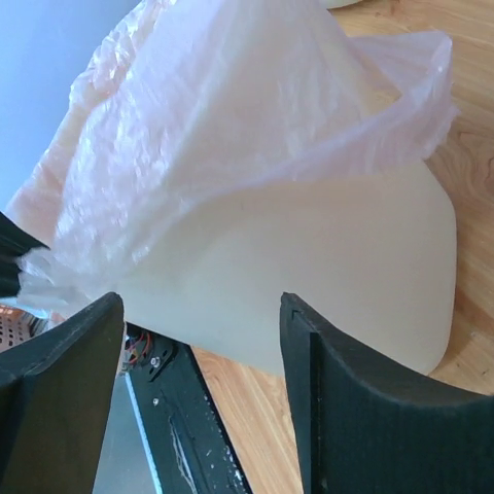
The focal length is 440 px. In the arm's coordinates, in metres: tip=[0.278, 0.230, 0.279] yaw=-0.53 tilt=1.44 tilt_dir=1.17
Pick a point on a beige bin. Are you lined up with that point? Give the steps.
Beige bin: at (322, 269)
Spot straight below the gripper: (478, 405)
Offset right in the picture ≈ -0.065 m
Offset up in the picture ≈ 0.102 m
Picture right, in the arm's axes = (cos(yaw), sin(yaw)) = (cos(-0.53), sin(-0.53)) = (0.863, -0.506)
Picture up, in the arm's axes = (-sin(yaw), cos(yaw)) = (0.506, 0.863)
Move = offset right × picture right + offset up × picture up = -0.065 × (0.863, -0.506) + 0.102 × (0.506, 0.863) = (-0.004, 0.121) m
Target = tip + move = (0.278, 0.230) + (-0.004, 0.121) = (0.274, 0.351) m
Length of the move = √((-0.004)² + 0.121²) = 0.121 m
Lined up (within 0.02 m)? 0.121 ≥ 0.02, so no
